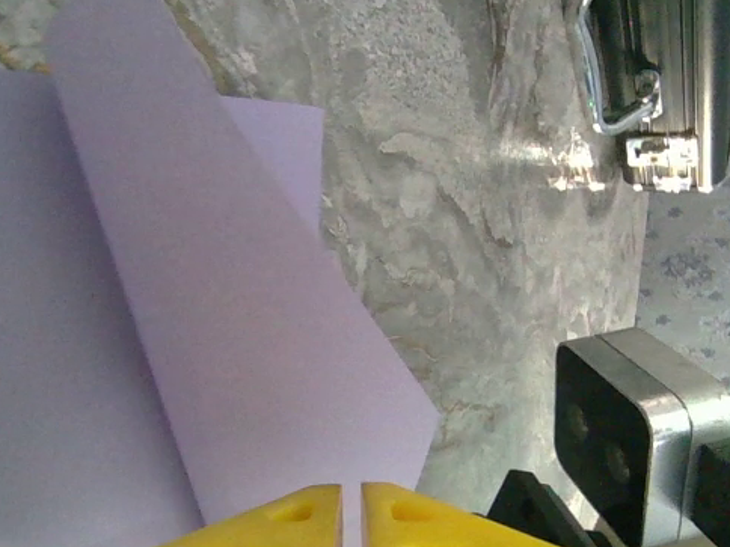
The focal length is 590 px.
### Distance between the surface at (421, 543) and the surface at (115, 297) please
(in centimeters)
roughly 6.9 cm

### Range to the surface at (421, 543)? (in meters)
roughly 0.070 m

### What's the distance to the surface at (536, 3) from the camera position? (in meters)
roughly 0.267 m

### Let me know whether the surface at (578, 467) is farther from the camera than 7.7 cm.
yep

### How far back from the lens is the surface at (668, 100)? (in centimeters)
roughly 36.0 cm

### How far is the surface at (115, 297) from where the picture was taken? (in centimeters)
roughly 10.6 cm

